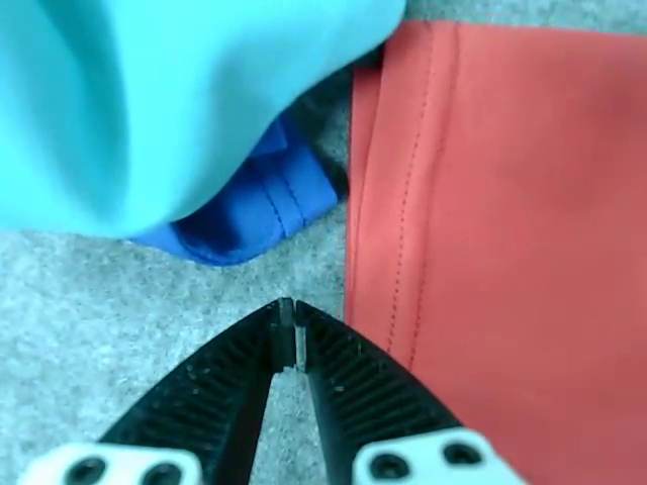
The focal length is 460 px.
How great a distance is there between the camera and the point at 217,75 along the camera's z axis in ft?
0.246

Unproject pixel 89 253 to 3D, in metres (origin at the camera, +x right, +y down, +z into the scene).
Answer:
(-0.063, 0.005, 0.132)

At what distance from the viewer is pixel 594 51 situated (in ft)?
0.401

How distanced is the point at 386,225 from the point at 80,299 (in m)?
0.090

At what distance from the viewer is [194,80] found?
7.4cm

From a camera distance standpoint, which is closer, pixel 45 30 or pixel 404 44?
pixel 45 30

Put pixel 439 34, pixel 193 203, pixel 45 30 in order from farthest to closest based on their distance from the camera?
pixel 439 34
pixel 193 203
pixel 45 30

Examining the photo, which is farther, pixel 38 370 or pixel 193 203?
pixel 38 370

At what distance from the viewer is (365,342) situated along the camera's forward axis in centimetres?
10.6

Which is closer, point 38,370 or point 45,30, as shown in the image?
point 45,30

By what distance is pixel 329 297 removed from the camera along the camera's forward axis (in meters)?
0.130

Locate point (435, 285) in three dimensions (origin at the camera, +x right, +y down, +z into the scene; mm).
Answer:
(34, 13, 127)

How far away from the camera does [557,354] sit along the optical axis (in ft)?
0.415

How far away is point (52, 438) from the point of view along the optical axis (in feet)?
0.447

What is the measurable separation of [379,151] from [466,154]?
2.3 centimetres

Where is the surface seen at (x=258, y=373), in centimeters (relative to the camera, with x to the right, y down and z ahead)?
(-1.2, 3.0, 10.2)

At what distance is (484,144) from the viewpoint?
0.124 meters

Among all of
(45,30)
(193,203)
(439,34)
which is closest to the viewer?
(45,30)

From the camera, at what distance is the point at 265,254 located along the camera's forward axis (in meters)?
0.130

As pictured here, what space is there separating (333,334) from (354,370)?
1.4cm

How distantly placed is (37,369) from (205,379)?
0.072m

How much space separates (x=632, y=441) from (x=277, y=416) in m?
0.099
